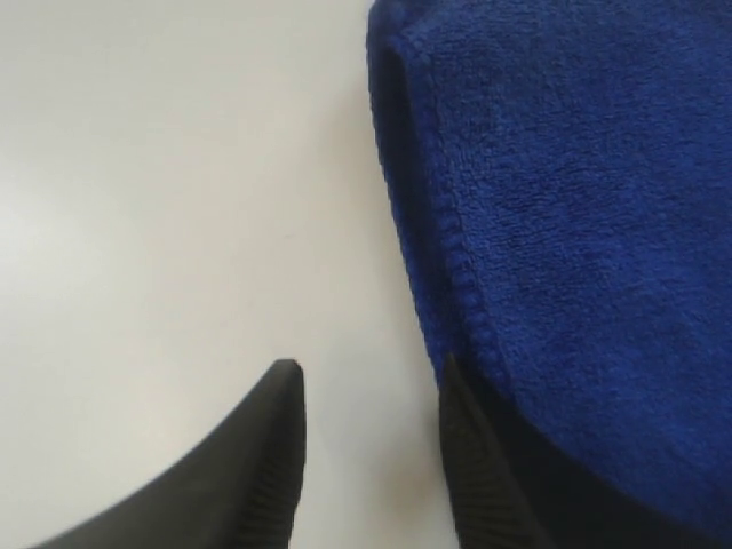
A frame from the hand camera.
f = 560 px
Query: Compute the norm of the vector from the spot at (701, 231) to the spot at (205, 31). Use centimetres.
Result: 15.0cm.
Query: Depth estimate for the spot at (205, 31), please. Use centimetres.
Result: 17.6cm.
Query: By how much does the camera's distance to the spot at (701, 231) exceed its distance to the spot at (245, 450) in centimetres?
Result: 4.5cm.
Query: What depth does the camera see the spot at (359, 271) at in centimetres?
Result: 15.1cm.
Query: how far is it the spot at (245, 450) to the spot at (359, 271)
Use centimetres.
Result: 6.8cm.
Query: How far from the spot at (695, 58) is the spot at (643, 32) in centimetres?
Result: 1.5cm.
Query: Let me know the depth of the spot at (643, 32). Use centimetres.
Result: 14.6cm.
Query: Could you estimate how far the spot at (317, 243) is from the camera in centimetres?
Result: 15.4cm.
